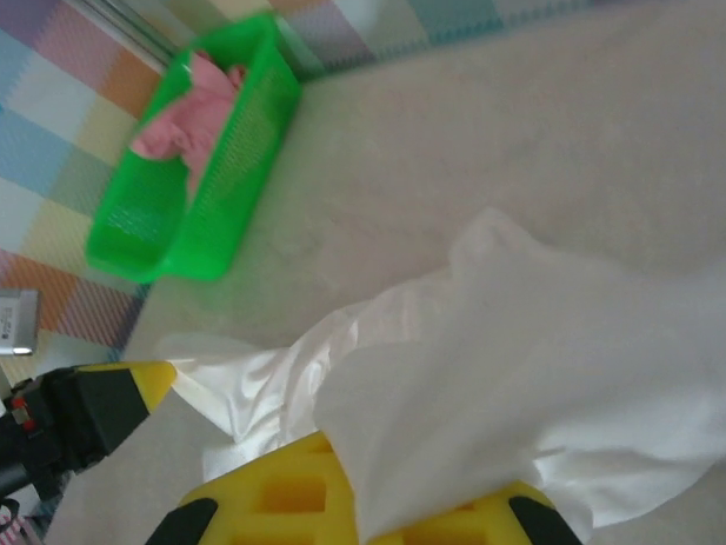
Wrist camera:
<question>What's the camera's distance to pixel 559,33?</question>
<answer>42.6 centimetres, roughly.</answer>
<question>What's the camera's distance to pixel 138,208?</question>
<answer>69.2 centimetres, roughly.</answer>
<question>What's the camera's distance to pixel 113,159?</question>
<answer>70.0 centimetres, roughly.</answer>
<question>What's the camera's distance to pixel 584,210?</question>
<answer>35.2 centimetres, roughly.</answer>
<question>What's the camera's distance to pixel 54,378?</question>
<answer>30.0 centimetres, roughly.</answer>
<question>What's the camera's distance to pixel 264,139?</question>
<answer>58.8 centimetres, roughly.</answer>
